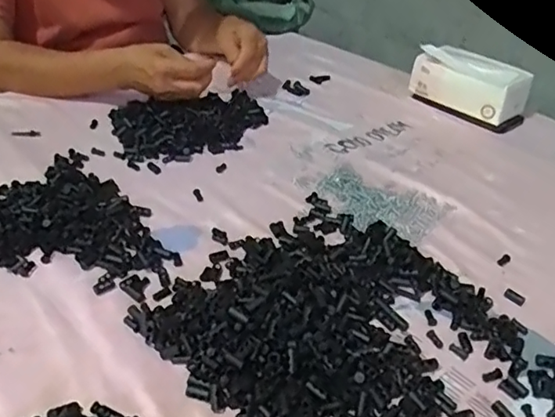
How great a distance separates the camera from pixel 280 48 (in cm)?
110.0

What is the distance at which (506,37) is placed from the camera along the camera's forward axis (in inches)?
47.72

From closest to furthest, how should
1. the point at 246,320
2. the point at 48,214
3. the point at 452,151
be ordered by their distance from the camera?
1. the point at 246,320
2. the point at 48,214
3. the point at 452,151

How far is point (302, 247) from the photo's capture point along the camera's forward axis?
22.25 inches

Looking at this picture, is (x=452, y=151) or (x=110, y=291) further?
(x=452, y=151)

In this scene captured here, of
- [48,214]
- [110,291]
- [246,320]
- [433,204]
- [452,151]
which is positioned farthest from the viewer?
[452,151]

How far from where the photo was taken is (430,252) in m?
0.593

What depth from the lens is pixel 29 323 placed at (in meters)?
0.464

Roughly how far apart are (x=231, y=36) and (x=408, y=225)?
45.4 centimetres

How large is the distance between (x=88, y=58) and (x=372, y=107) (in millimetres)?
432

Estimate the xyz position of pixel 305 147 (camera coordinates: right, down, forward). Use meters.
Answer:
(0.038, -0.082, 0.766)

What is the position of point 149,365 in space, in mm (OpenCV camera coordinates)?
(-101, 124, 446)

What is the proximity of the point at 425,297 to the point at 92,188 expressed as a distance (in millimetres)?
373

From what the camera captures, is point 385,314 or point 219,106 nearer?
point 385,314

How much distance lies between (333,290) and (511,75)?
0.534m

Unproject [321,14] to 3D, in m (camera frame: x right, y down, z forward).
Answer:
(0.108, -0.476, 1.392)

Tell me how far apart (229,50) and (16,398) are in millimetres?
633

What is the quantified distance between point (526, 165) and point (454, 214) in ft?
0.574

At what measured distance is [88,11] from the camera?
1019mm

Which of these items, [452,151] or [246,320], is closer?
[246,320]

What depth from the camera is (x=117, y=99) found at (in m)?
0.830

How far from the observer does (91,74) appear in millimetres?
819

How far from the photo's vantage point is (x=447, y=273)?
0.560 metres
